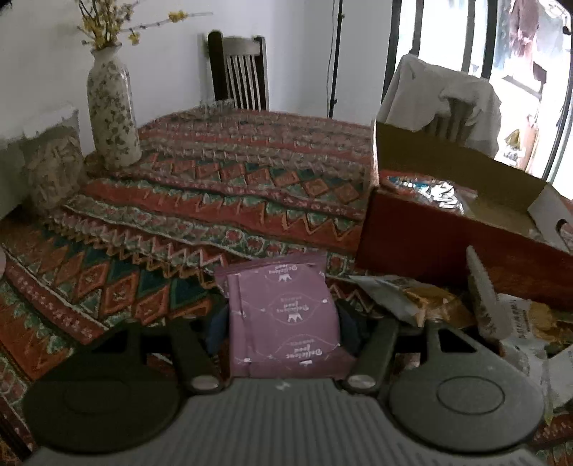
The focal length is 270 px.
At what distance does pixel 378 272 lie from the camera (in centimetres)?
20.3

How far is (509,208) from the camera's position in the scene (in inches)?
12.56

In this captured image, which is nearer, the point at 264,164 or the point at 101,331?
the point at 101,331

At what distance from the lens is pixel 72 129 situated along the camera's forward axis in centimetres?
25.0

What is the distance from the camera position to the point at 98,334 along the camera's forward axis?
144mm

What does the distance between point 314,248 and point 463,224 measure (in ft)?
0.401

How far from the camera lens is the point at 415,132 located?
0.323 metres

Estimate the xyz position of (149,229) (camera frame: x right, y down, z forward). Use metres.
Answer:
(-0.129, -0.008, 0.234)

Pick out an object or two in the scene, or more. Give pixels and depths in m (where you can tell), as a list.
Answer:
- silver-blue wrapper [430,194]
- table [201,201]: 0.275 m

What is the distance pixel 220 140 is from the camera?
429 mm

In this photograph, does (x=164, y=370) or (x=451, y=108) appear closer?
(x=164, y=370)

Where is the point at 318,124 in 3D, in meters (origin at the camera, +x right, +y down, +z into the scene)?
(0.073, -0.244, 0.535)

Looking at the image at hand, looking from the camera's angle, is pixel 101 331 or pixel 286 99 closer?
pixel 101 331

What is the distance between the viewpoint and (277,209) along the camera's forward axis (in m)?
0.269

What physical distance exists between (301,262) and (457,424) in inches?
4.84

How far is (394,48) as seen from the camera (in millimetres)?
1376

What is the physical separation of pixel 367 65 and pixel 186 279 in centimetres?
184.1

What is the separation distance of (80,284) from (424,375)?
23.9 cm
